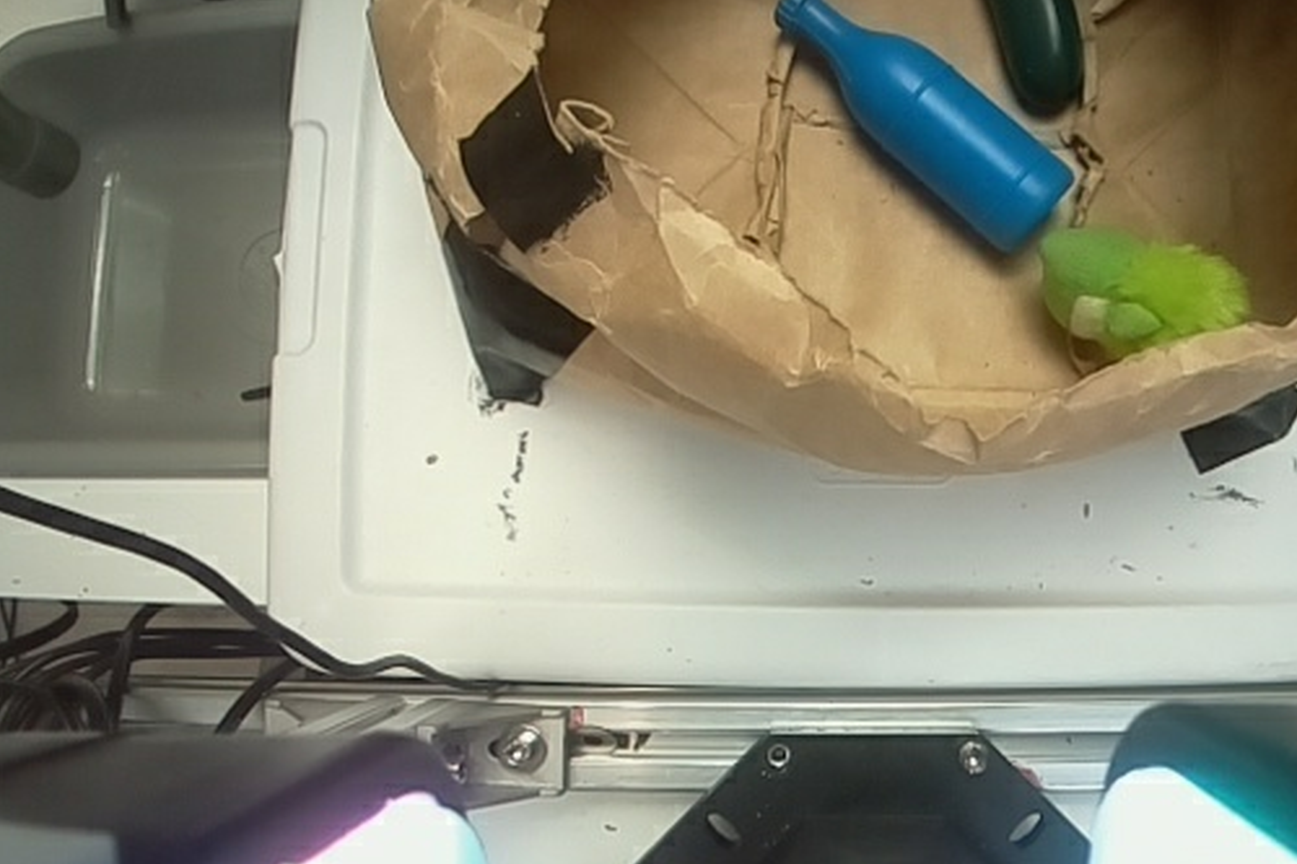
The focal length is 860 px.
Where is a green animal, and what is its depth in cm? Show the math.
Position in the image: (1153, 291)
Edges: (1044, 299), (1243, 282)
Span in pixels = √((1243 - 1044)² + (299 - 282)²) = 200 px
Physical span ≈ 5.5 cm
Depth = focal length · physical span / span in pixels = 860 · 5.5 / 200 = 23.6 cm
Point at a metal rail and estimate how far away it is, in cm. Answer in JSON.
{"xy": [722, 714], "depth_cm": 27.9}
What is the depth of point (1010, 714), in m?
0.277
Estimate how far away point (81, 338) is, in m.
0.329
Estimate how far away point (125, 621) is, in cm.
31.4
